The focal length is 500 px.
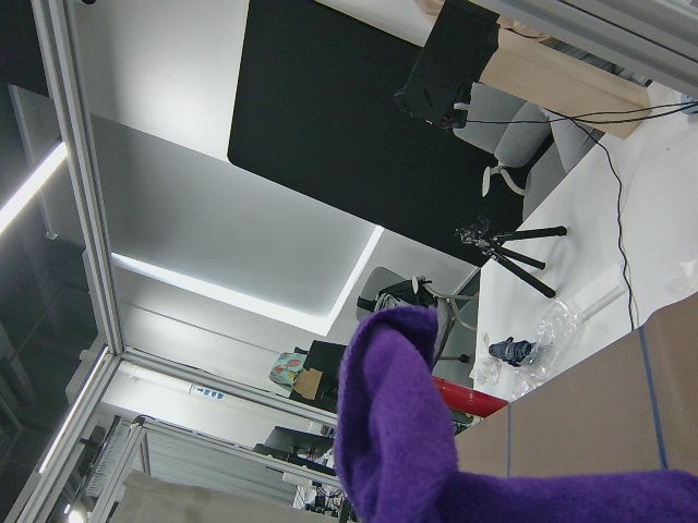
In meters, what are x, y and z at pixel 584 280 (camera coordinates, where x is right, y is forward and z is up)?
(0.557, 1.201, -0.049)

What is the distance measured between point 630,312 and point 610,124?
481 millimetres

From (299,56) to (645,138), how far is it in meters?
1.93

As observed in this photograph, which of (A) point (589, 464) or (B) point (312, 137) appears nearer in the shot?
(A) point (589, 464)

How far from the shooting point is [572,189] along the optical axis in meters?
1.41

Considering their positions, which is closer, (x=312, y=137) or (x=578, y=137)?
(x=578, y=137)

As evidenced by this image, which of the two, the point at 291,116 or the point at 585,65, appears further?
the point at 291,116

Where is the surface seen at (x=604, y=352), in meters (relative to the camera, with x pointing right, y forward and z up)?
(0.443, 0.878, -0.162)

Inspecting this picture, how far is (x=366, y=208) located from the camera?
326.0 cm

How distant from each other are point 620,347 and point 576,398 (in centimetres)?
13.1

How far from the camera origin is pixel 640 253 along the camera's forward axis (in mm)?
1039

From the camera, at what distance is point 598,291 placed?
3.704ft

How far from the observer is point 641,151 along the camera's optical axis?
45.45 inches

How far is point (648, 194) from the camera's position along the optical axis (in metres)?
1.08

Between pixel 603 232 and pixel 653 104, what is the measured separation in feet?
1.06

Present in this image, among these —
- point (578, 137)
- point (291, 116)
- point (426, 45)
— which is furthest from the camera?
point (291, 116)

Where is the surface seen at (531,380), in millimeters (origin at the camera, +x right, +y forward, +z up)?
(444, 1236, -297)

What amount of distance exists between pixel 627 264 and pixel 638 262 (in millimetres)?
32

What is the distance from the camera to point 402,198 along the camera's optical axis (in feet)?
10.26

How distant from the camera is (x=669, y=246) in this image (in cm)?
96.6

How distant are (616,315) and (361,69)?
77.84 inches

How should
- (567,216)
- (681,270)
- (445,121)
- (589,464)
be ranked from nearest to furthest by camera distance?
(589,464), (681,270), (445,121), (567,216)

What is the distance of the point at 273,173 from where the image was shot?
128.56 inches
